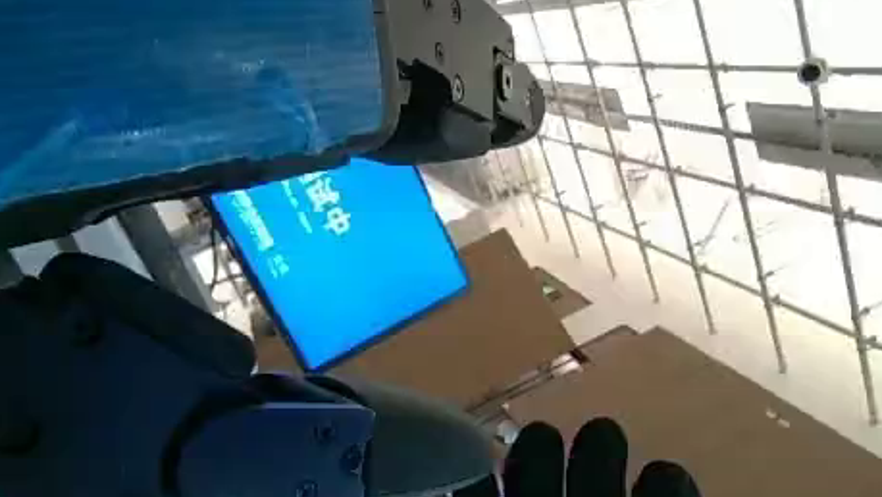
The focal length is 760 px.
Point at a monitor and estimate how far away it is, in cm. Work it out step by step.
Location: (347, 253)
Opposite edges: (256, 289), (428, 198)
Size in pixels = √((428 − 256)² + (289 − 198)²) = 195 px
True size ≈ 33.1 cm
Depth = focal length × true size / size in pixels = 760 × 33.1 / 195 = 129.0 cm
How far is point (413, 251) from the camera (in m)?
1.325
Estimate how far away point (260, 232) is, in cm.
122.5
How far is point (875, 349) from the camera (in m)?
3.176
